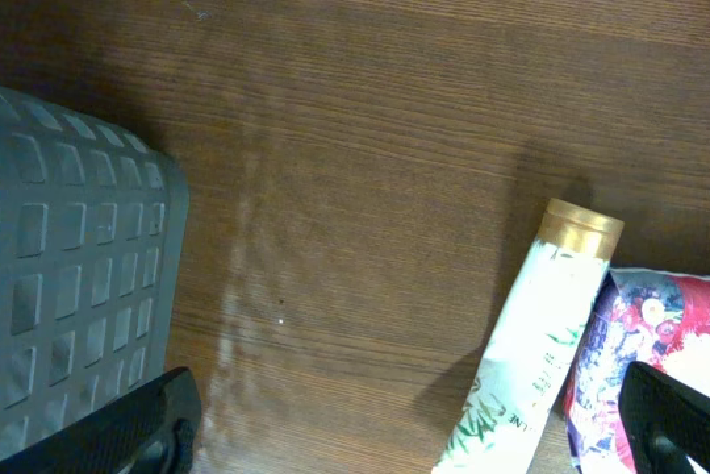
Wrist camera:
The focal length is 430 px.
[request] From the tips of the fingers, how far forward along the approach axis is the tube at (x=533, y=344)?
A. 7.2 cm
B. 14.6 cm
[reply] B.
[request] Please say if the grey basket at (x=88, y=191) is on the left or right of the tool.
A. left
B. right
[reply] A.
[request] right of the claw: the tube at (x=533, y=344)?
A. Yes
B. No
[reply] A.
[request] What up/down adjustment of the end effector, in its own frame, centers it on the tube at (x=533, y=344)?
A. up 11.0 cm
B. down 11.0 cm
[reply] B.
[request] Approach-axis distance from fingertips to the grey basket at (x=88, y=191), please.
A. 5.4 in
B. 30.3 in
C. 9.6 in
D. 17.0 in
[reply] A.
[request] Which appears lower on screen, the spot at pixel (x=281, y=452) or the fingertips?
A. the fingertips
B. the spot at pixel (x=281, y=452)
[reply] B.
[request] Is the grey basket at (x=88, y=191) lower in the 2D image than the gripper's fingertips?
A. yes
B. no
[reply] B.
